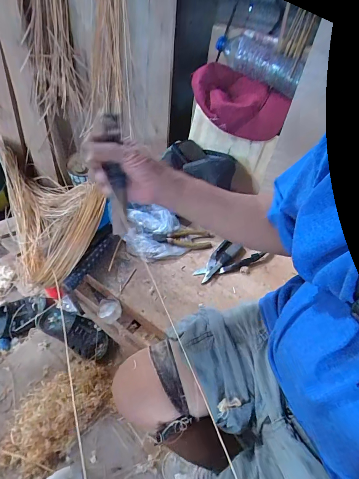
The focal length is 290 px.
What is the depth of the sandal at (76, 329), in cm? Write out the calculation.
Edges: (44, 311), (106, 352)
Physical size parallel to the image plane ≈ 22.5 cm
Size in the image = √((106 - 44)² + (352 - 311)²) = 74 px
Depth = focal length · physical size / size in the image = 290 · 22.5 / 74 = 88.2 cm
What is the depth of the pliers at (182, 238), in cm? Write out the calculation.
Edges: (153, 234), (211, 247)
Physical size parallel to the image plane ≈ 15.3 cm
Size in the image = √((211 - 153)² + (247 - 234)²) = 59 px
Depth = focal length · physical size / size in the image = 290 · 15.3 / 59 = 75.2 cm
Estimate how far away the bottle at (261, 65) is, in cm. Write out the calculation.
Edges: (218, 38), (299, 80)
Physical size parallel to the image plane ≈ 22.7 cm
Size in the image = √((299 - 218)² + (80 - 38)²) = 91 px
Depth = focal length · physical size / size in the image = 290 · 22.7 / 91 = 72.3 cm
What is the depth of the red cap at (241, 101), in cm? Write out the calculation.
Edges: (191, 82), (282, 126)
Physical size parallel to the image plane ≈ 26.1 cm
Size in the image = √((282 - 191)² + (126 - 82)²) = 101 px
Depth = focal length · physical size / size in the image = 290 · 26.1 / 101 = 74.9 cm
